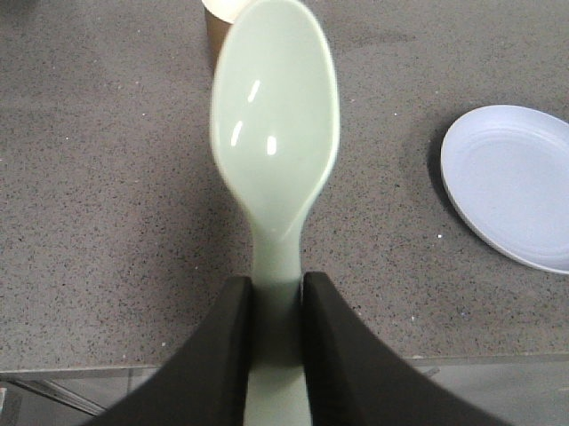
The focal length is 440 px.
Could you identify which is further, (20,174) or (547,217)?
(547,217)

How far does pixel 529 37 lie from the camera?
678 millimetres

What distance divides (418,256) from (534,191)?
0.567 ft

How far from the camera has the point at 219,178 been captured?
482mm

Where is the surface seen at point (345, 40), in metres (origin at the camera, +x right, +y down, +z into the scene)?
(0.101, -0.218, 0.629)

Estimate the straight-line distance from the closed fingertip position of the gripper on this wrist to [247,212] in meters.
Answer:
0.026

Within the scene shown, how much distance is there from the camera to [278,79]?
5.26 inches

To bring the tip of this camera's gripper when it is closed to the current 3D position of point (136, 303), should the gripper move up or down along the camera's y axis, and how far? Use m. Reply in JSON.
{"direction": "down", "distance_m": 0.070}

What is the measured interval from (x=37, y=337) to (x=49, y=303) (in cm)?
3.0

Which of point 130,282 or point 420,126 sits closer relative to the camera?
point 130,282

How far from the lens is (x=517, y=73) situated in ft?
2.072

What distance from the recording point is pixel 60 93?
520 mm

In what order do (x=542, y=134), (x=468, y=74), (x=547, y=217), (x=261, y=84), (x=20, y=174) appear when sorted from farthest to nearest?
(x=468, y=74) → (x=542, y=134) → (x=547, y=217) → (x=20, y=174) → (x=261, y=84)

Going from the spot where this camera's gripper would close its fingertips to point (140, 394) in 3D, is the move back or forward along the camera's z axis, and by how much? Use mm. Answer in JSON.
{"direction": "back", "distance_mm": 53}

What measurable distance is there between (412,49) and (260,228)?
595 mm

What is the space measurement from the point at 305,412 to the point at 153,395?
2.23 inches

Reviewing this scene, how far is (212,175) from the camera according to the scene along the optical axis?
484 millimetres

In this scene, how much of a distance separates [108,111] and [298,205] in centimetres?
45.2

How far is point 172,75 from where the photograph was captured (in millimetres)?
555

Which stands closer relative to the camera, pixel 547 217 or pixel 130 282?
pixel 130 282

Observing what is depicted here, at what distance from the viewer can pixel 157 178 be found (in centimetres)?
47.3

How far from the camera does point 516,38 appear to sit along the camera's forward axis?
67.3cm

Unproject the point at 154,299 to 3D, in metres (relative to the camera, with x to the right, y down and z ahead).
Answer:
(-0.111, 0.098, 0.405)

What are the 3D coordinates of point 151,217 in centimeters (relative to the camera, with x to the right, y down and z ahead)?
(-12.5, 2.5, 44.8)

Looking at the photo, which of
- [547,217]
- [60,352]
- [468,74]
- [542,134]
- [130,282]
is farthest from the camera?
[468,74]

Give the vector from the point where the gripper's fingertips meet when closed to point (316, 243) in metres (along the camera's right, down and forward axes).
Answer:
(0.043, 0.022, 0.334)

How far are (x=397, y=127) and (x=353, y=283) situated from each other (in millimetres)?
221
